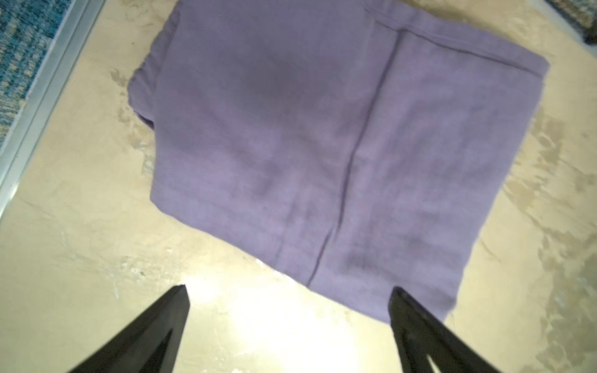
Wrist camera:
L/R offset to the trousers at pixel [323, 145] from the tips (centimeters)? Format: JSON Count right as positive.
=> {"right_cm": 3.0}
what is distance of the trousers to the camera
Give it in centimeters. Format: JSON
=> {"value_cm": 18.8}
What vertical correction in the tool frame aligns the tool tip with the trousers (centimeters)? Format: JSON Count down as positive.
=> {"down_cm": -3.0}
